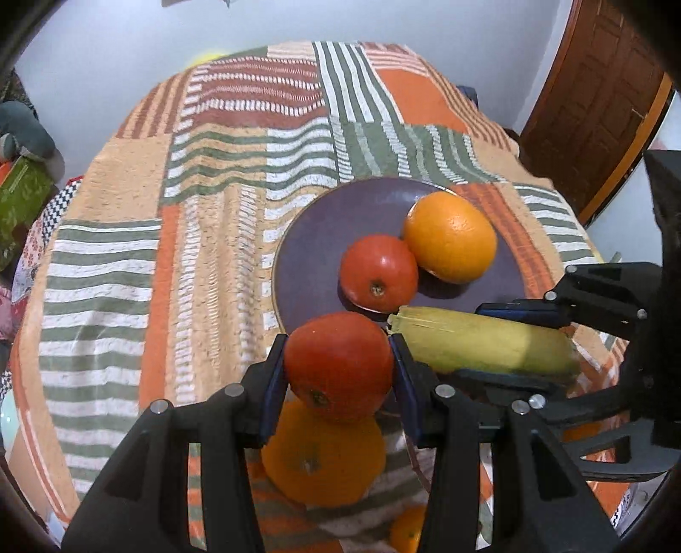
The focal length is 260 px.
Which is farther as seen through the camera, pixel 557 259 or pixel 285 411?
pixel 557 259

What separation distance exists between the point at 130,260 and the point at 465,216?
269 mm

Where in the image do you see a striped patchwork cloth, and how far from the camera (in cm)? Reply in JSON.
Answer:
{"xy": [204, 169], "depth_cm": 22.2}

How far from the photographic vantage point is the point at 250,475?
0.351 feet

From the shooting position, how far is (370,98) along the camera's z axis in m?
0.320

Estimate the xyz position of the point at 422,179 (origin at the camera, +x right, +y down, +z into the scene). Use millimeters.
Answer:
(90, -106, 269)

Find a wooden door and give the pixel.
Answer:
[596, 98]

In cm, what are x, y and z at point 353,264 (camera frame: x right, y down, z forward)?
(0.7, -0.6, 15.5)

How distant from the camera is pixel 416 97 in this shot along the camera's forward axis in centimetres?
33.9

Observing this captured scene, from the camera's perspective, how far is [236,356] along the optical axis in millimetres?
143

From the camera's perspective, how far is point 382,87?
1.103 feet

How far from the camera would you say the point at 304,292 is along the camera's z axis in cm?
17.3

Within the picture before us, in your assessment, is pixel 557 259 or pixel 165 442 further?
pixel 557 259

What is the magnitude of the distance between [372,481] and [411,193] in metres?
0.213

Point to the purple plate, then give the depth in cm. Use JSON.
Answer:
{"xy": [310, 230], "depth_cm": 19.6}

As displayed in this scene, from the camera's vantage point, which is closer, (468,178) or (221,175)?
(221,175)

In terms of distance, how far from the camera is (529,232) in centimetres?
22.8

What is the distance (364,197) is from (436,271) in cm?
9.2

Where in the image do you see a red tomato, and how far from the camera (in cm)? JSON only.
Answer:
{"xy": [337, 363], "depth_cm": 8.7}

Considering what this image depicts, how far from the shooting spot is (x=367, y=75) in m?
0.346

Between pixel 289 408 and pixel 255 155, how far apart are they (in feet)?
0.804
